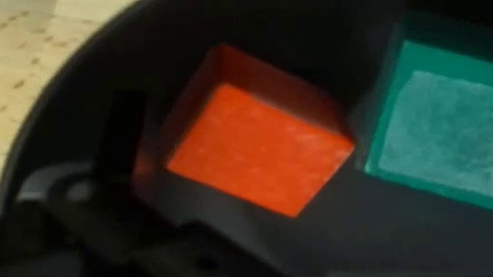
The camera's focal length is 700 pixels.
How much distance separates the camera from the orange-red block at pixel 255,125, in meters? ~0.151 meters
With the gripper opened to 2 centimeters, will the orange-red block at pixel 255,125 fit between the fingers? no
